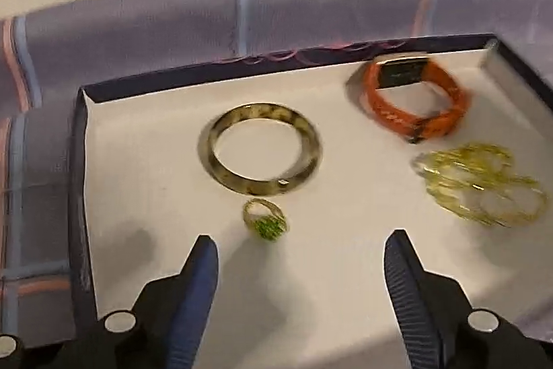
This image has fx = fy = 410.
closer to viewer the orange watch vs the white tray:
the white tray
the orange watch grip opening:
68 mm
